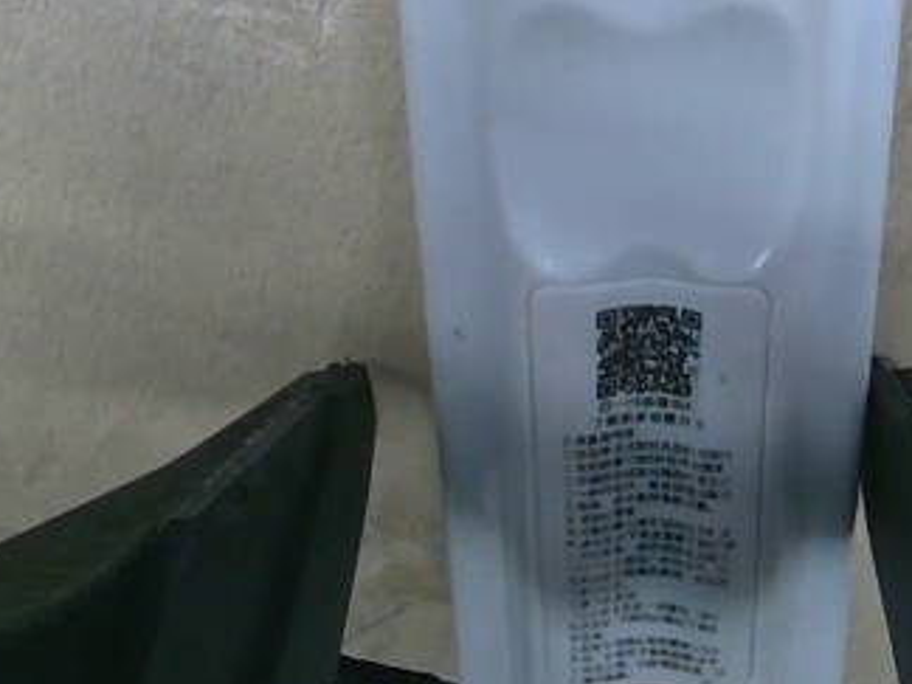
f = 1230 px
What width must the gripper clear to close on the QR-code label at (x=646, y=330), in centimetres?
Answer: 1.0 centimetres
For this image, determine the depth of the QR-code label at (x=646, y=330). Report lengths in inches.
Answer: 4.9 inches
